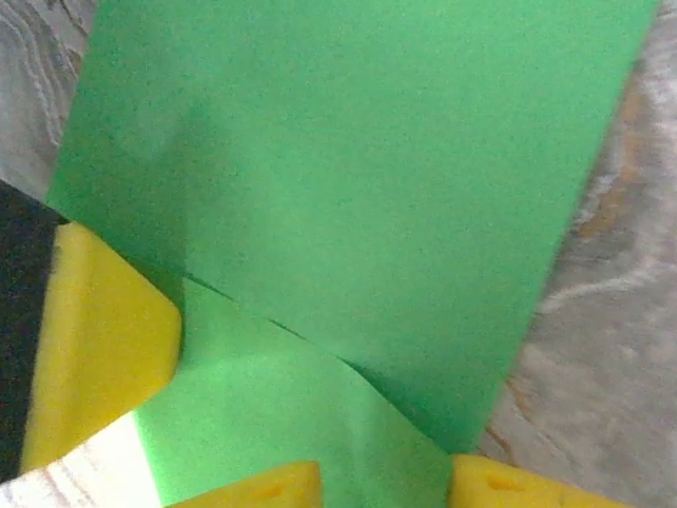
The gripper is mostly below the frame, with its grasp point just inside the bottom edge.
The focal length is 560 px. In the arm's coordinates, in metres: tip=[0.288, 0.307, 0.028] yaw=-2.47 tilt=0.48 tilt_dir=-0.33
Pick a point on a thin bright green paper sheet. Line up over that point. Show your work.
Thin bright green paper sheet: pixel (341, 126)
Spot straight below the gripper: (401, 462)
Gap right in the image ≈ -0.010 m
Gap up in the image ≈ 0.062 m
Image right, in the arm's axes = (cos(yaw), sin(yaw)) = (cos(-2.47), sin(-2.47)) = (-0.783, -0.622)
Image up, in the arm's axes = (-sin(yaw), cos(yaw)) = (0.622, -0.783)
Move = gap right × image right + gap up × image up = -0.010 × (-0.783, -0.622) + 0.062 × (0.622, -0.783) = (0.046, -0.042) m
New position = tip + move = (0.288, 0.307) + (0.046, -0.042) = (0.334, 0.265) m
Length of the move = √(0.046² + (-0.042)²) = 0.062 m
Lined up to begin with (within 0.02 m)? 0.062 ≥ 0.02, so no
